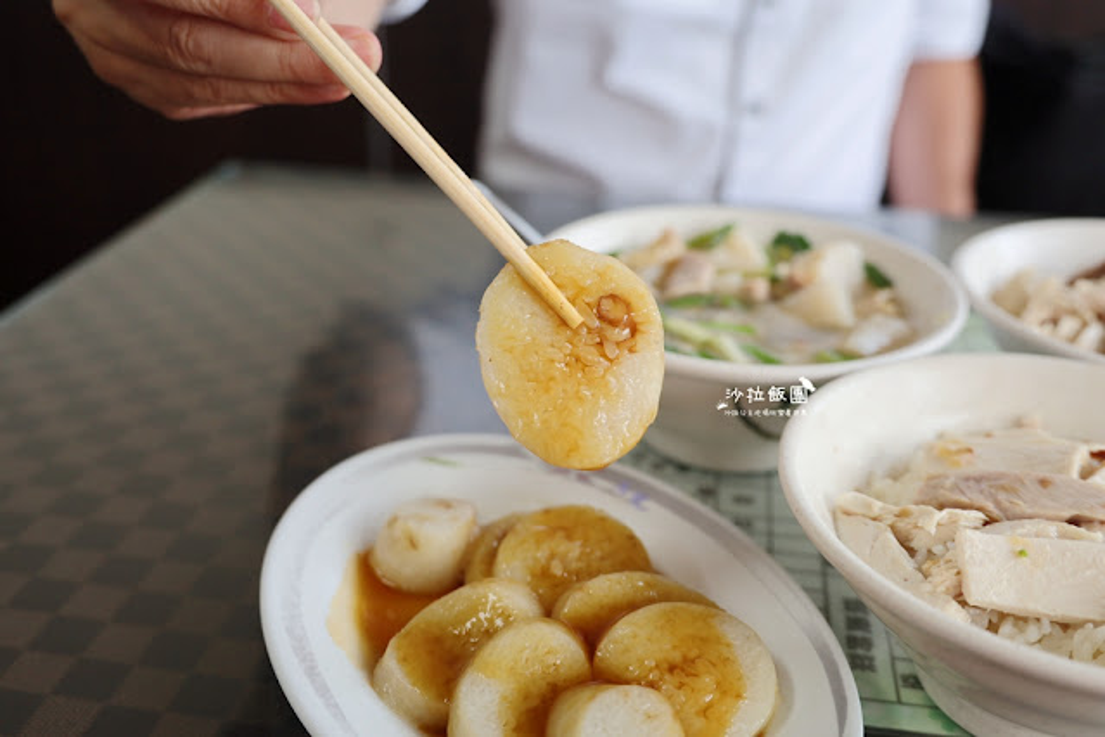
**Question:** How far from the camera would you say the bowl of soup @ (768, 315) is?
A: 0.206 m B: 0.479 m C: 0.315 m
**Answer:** B

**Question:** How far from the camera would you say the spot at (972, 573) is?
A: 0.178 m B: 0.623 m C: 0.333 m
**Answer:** C

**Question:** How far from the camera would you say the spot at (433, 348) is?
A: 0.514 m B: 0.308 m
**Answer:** A

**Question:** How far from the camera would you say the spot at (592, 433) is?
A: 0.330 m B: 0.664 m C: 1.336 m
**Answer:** A

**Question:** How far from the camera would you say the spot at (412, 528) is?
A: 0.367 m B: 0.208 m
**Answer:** A

